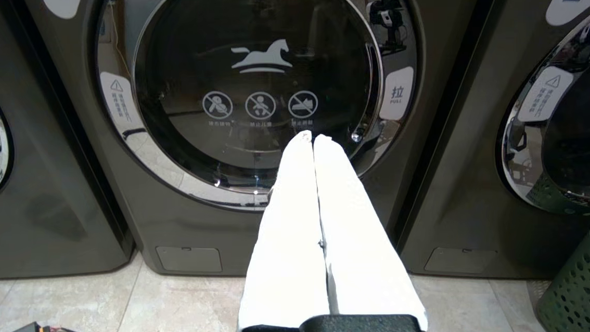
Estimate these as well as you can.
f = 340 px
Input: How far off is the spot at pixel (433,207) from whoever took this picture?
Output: approx. 80.8 centimeters
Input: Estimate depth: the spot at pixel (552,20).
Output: approx. 51.3 centimeters
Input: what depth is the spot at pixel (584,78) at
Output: approx. 57.6 centimeters
